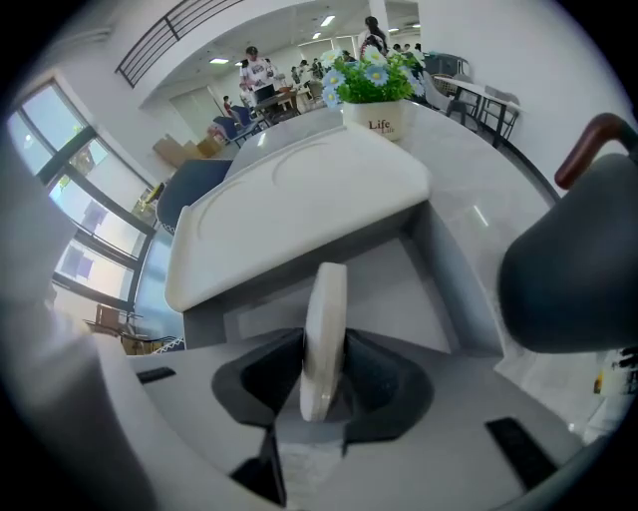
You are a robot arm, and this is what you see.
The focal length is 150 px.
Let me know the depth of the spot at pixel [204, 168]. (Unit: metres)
About 0.351 meters.
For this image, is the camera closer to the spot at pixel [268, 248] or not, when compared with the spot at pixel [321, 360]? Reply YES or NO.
NO.
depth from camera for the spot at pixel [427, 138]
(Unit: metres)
About 0.239 meters.
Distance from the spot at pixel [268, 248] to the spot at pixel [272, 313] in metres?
About 0.079 meters.
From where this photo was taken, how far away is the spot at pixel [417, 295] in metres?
About 0.124 meters.
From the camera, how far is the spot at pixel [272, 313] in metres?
About 0.146 meters.
